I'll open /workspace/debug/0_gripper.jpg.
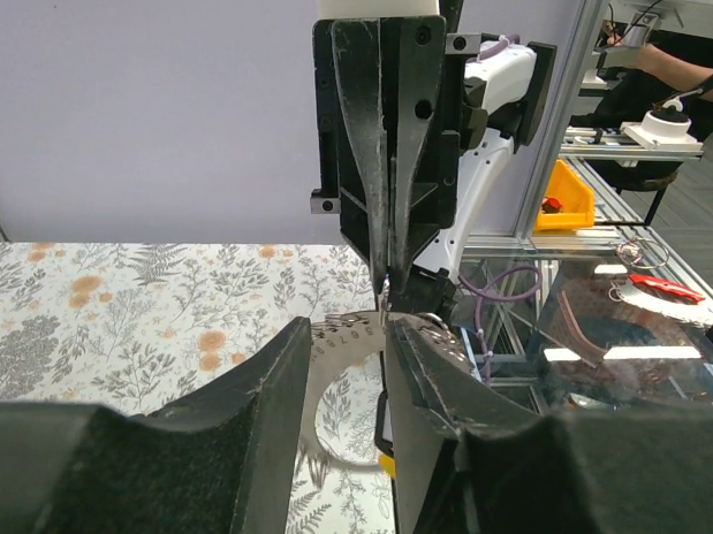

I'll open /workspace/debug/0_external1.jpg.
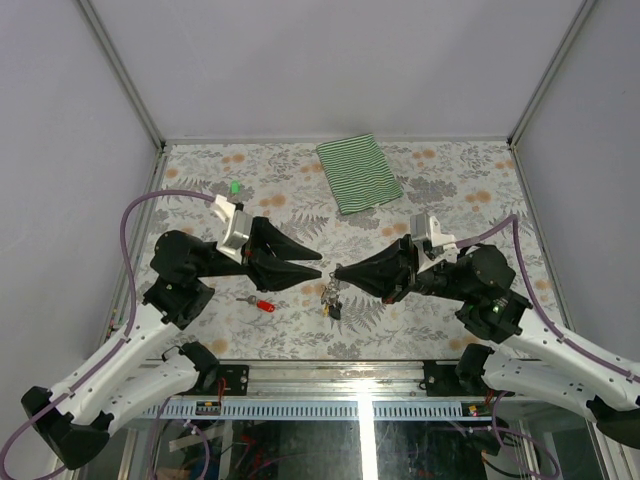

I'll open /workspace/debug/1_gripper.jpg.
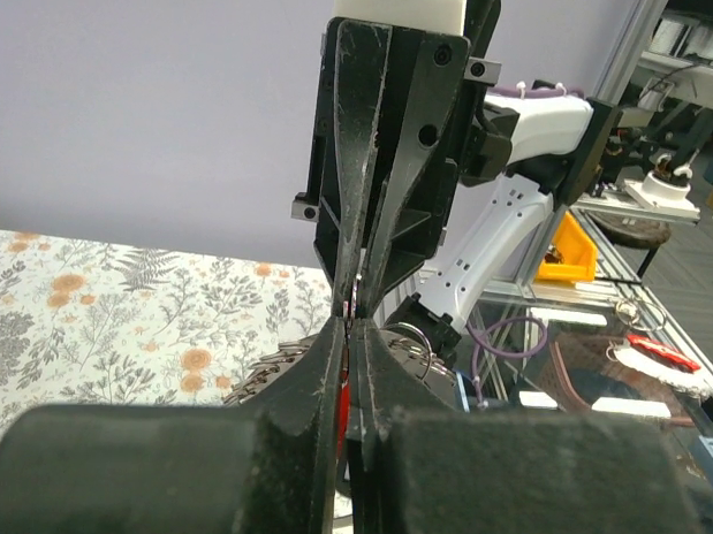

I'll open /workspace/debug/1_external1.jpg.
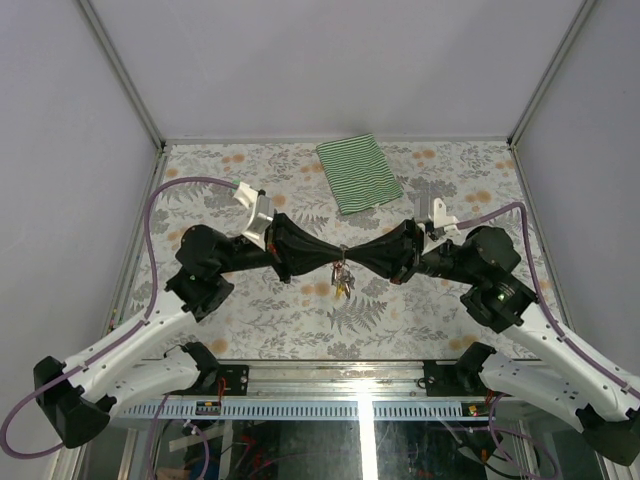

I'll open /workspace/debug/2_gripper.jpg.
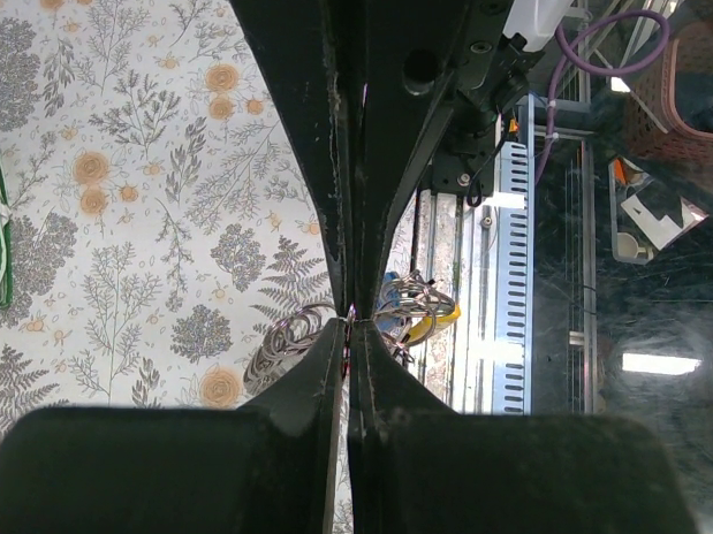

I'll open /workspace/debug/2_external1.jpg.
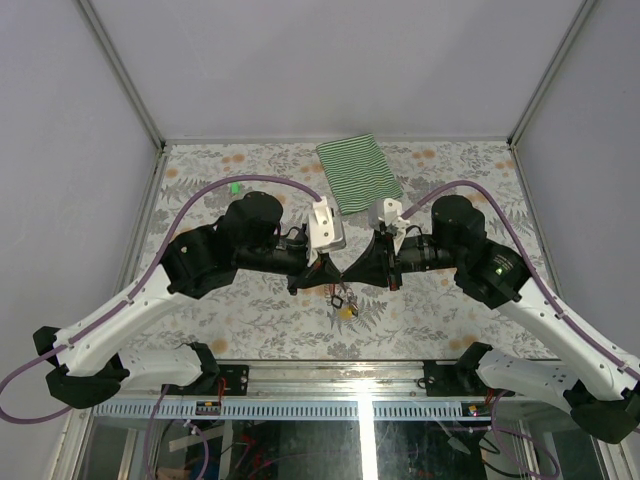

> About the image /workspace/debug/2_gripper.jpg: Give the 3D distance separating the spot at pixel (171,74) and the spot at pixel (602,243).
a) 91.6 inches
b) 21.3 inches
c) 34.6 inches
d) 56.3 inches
b)
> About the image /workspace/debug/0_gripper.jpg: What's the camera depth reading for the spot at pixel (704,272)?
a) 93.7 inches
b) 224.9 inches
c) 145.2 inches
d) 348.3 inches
a)
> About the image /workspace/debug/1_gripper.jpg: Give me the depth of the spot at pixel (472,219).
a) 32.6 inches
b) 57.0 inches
a)
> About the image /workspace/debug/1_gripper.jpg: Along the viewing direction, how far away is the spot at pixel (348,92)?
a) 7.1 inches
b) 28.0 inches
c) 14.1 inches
a)
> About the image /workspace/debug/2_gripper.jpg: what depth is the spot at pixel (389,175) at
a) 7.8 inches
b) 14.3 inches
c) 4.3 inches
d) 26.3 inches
c)
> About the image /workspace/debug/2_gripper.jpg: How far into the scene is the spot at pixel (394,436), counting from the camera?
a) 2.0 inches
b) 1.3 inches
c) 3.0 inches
b)
